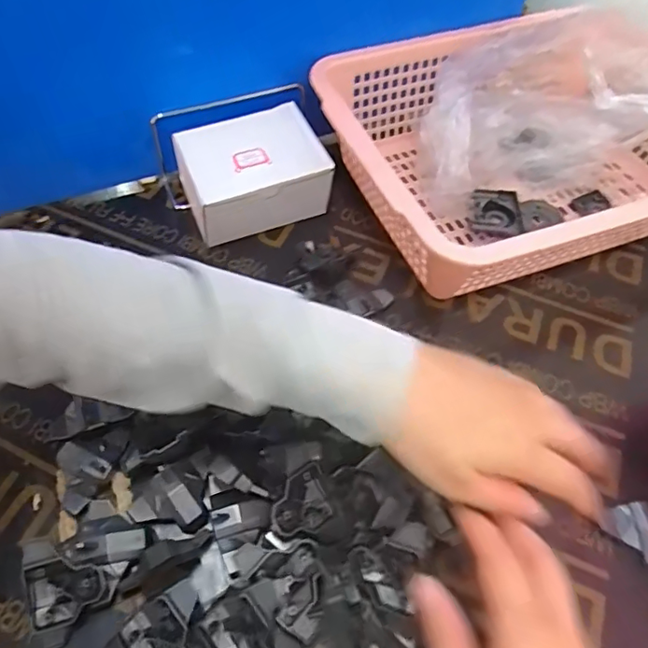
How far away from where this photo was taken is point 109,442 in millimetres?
370

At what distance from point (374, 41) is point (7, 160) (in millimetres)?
361

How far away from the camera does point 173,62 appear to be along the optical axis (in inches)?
16.75

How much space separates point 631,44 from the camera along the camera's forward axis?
18.35 inches

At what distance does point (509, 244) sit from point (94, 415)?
11.89 inches

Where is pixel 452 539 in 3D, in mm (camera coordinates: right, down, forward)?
(73, 124, 330)

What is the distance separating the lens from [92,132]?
466 mm

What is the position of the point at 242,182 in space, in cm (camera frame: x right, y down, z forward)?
(-6.8, -11.9, 43.9)

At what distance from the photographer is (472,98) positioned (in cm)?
44.2

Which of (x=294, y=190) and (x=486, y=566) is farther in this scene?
(x=294, y=190)

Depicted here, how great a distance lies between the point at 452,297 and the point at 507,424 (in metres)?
0.181

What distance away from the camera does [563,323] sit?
0.458 metres

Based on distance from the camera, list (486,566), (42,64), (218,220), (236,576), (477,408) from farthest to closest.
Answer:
(218,220) > (42,64) > (236,576) > (477,408) > (486,566)

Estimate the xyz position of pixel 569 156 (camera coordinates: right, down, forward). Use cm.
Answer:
(22.2, -15.4, 50.1)

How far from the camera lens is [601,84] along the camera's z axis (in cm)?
47.3

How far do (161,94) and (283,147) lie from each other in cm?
12.2

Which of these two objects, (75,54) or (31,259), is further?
(75,54)

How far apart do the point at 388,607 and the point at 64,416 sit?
242mm

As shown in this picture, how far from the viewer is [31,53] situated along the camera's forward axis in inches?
13.96

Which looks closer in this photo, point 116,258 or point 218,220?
point 116,258

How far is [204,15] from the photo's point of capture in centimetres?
38.2

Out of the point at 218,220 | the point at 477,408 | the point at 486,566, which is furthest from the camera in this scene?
the point at 218,220

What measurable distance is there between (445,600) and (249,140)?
36.8 centimetres
